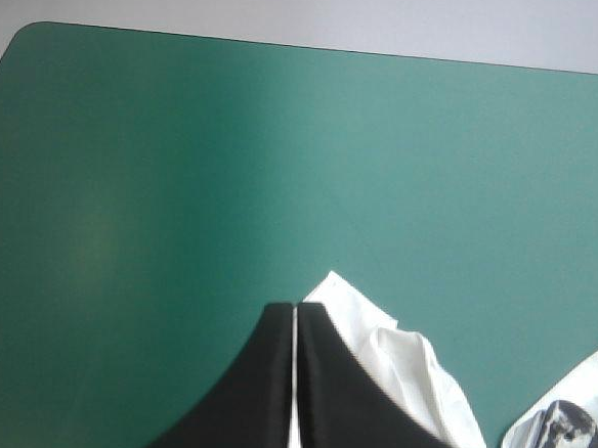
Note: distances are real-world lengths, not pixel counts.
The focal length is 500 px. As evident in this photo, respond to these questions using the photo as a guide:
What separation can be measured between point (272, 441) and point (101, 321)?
387 mm

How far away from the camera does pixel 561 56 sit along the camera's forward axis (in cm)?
63.9

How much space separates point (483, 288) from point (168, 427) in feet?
0.948

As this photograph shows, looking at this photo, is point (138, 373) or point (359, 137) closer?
point (138, 373)

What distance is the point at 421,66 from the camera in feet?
2.004

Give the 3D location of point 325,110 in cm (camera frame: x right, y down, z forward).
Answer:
(2.9, -12.6, 56.0)

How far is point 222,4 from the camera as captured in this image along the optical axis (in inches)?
25.24

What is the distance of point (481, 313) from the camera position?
44.9cm

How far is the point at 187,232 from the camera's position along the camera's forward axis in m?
0.466

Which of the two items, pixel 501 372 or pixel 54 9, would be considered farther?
pixel 54 9

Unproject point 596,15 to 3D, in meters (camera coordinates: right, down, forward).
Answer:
(0.405, -0.285, 0.690)

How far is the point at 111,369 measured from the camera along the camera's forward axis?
398 millimetres

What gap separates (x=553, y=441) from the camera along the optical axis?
1.298 feet

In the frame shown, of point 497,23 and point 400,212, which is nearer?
point 400,212

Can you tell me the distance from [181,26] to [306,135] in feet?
0.738

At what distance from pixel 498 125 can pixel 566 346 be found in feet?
0.823

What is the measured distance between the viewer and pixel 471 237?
1.604 ft

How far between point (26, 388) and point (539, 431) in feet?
1.277

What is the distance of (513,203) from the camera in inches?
20.26

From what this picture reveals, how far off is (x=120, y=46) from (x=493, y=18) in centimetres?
47.6

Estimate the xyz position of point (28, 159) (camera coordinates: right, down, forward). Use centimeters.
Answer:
(-26.4, -6.4, 49.4)
